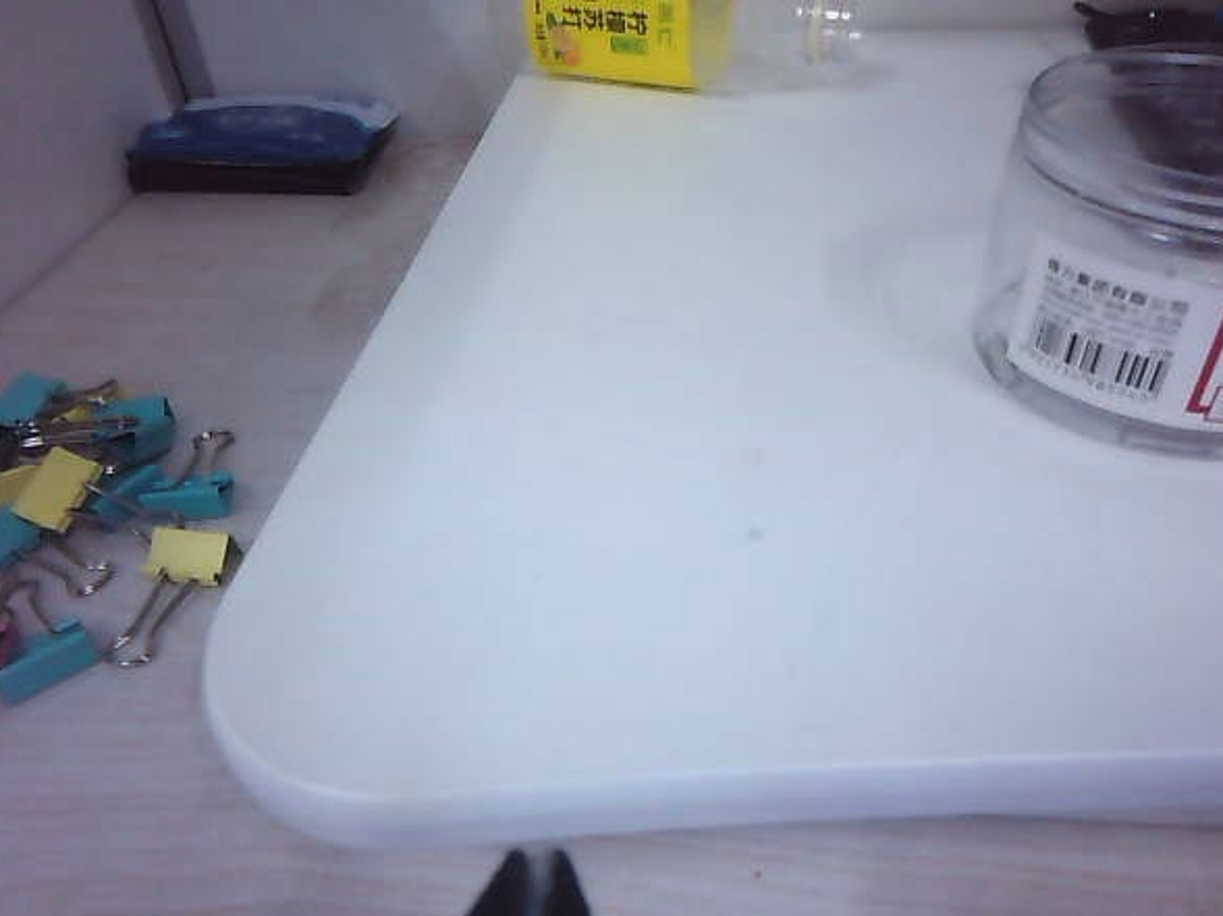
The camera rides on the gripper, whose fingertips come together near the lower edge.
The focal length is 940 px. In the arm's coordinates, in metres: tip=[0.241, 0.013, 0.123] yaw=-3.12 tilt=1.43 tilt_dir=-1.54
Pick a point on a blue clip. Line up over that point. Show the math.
Blue clip: pixel (1, 539)
Going straight down, the gripper lands: below the image
Offset right in the image ≈ -0.194 m
Offset up in the image ≈ 0.172 m
Image right, in the arm's axes = (cos(yaw), sin(yaw)) = (cos(-3.12), sin(-3.12)) = (-1.000, -0.022)
Image up, in the arm's axes = (-sin(yaw), cos(yaw)) = (0.022, -1.000)
Move = offset right × image right + offset up × image up = -0.194 × (-1.000, -0.022) + 0.172 × (0.022, -1.000) = (0.198, -0.168) m
Target = tip + move = (0.241, 0.013) + (0.198, -0.168) = (0.439, -0.155) m
Length of the move = √(0.198² + (-0.168)²) = 0.260 m
Lined up before moving (within 0.02 m)? 0.260 ≥ 0.02, so no
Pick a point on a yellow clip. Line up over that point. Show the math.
Yellow clip: pixel (61, 478)
Going straight down, the gripper lands: below the image
Offset right in the image ≈ -0.181 m
Offset up in the image ≈ 0.192 m
Image right, in the arm's axes = (cos(yaw), sin(yaw)) = (cos(-3.12), sin(-3.12)) = (-1.000, -0.022)
Image up, in the arm's axes = (-sin(yaw), cos(yaw)) = (0.022, -1.000)
Move = offset right × image right + offset up × image up = -0.181 × (-1.000, -0.022) + 0.192 × (0.022, -1.000) = (0.185, -0.188) m
Target = tip + move = (0.241, 0.013) + (0.185, -0.188) = (0.426, -0.175) m
Length of the move = √(0.185² + (-0.188)²) = 0.264 m
Lined up before moving (within 0.02 m)? 0.264 ≥ 0.02, so no
